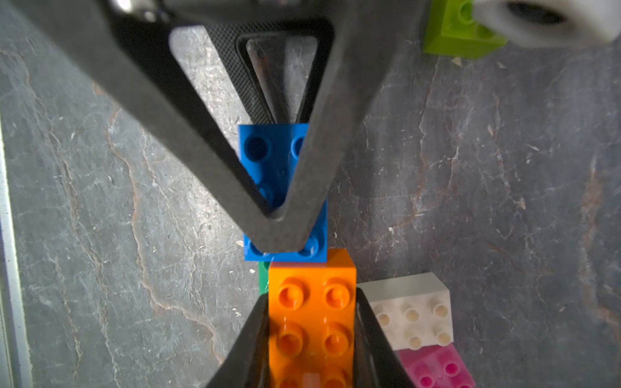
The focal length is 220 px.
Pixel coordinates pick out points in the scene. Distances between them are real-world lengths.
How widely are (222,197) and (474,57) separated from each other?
14.6cm

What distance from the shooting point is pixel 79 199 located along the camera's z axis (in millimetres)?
143

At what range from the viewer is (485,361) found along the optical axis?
0.149 m

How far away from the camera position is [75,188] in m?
0.142

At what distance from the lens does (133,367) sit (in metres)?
0.160

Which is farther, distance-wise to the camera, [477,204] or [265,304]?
[477,204]

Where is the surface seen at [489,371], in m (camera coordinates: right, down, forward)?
(0.127, 0.118, 0.150)

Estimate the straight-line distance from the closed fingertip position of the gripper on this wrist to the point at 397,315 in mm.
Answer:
65

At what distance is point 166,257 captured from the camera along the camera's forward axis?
14.6 centimetres

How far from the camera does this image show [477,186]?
0.132 metres

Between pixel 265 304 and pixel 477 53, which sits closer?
pixel 265 304

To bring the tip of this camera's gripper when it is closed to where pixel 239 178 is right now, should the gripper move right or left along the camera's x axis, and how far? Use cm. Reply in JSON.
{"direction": "left", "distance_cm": 2.0}

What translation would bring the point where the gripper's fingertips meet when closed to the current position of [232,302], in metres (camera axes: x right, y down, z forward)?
(-0.051, 0.023, 0.054)

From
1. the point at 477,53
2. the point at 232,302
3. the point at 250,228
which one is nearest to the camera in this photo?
the point at 250,228

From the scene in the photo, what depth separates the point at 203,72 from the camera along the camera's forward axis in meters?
0.129

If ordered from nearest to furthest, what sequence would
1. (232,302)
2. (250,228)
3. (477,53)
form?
(250,228) → (477,53) → (232,302)

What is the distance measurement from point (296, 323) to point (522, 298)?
0.160 meters

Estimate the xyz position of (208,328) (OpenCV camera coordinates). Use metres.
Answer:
(-0.068, 0.092, 0.153)

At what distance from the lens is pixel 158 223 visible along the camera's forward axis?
143 millimetres

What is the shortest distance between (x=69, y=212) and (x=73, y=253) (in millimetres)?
28

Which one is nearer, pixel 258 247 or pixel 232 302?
pixel 258 247

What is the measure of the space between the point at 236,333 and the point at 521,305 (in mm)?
192

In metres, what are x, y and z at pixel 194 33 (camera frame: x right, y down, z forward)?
(-0.064, -0.083, 0.126)

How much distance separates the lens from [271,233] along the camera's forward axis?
0.071 meters

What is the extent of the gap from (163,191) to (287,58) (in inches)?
4.28

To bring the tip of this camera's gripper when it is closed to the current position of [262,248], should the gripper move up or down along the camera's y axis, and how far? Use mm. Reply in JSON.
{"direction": "up", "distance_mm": 32}

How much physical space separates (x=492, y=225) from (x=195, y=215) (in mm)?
188
